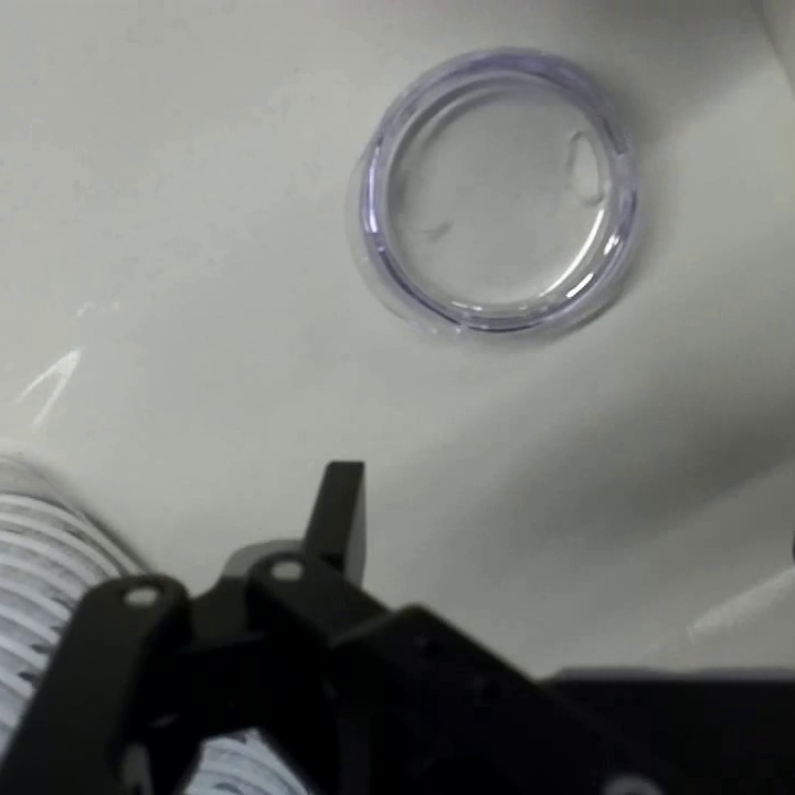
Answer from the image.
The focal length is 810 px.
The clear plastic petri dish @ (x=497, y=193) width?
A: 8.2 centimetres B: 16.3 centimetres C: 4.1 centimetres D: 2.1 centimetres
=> A
